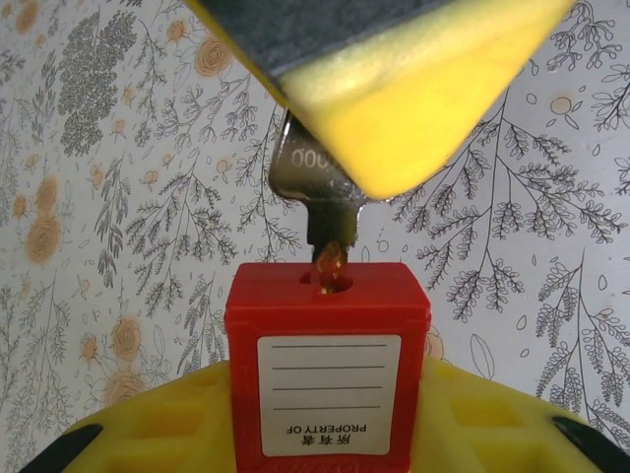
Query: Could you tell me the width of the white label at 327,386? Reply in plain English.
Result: The real width of the white label at 327,386 is roughly 2.6 cm.
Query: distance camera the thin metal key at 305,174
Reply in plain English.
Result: The range from the camera to the thin metal key at 305,174 is 6.7 cm.
